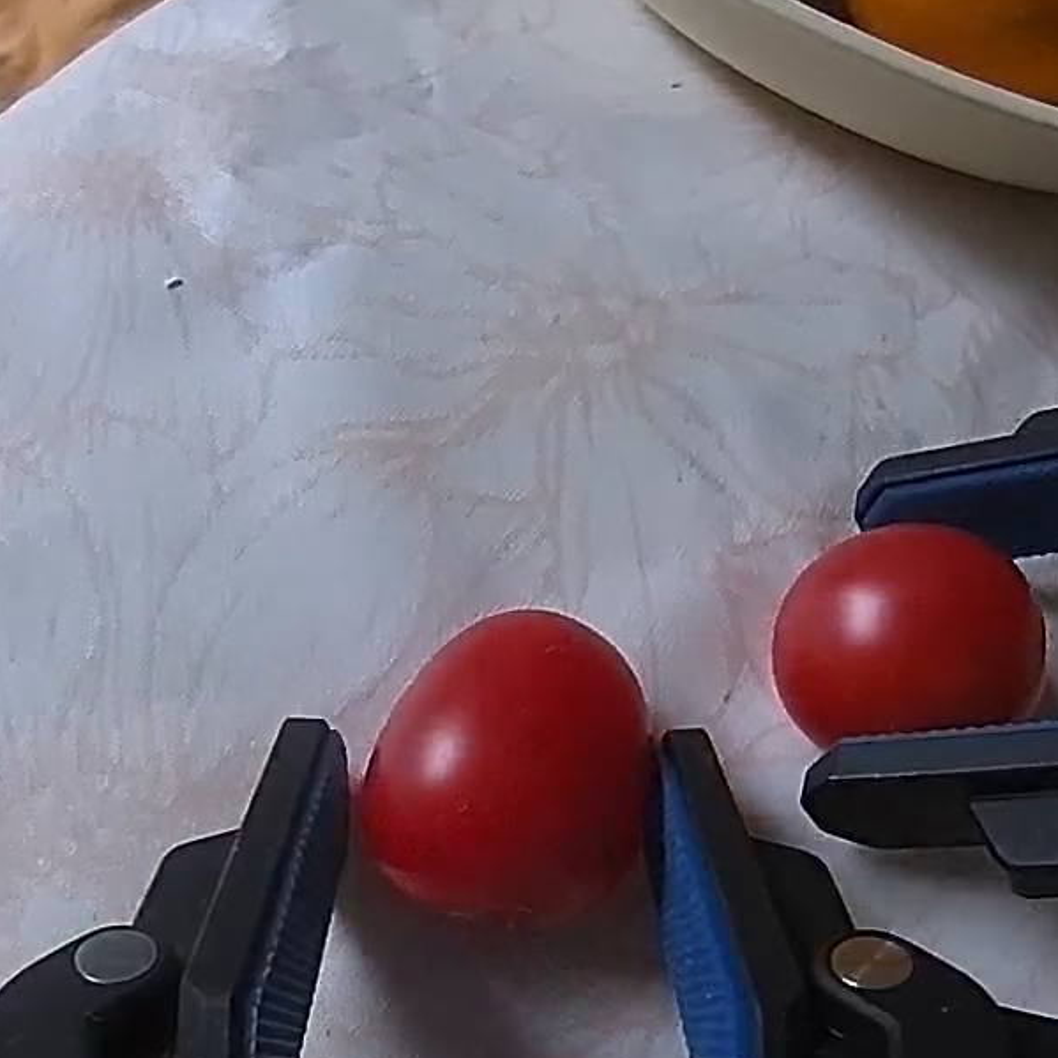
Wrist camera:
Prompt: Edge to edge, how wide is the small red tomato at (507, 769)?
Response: My estimate is 28 mm.

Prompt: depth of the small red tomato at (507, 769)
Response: Roughly 101 mm from the viewpoint.

